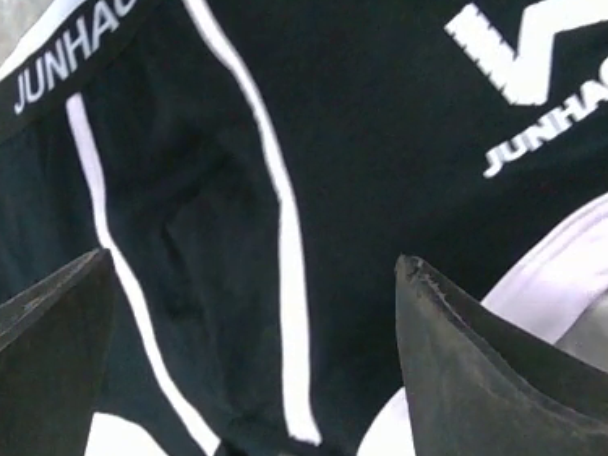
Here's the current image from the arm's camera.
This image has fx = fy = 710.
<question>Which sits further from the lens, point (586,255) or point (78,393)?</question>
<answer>point (586,255)</answer>
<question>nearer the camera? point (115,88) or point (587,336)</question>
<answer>point (587,336)</answer>
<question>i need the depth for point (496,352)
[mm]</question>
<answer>93</answer>
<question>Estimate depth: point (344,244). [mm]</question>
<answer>190</answer>
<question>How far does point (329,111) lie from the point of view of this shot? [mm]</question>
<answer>188</answer>
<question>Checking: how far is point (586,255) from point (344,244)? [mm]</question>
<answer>62</answer>
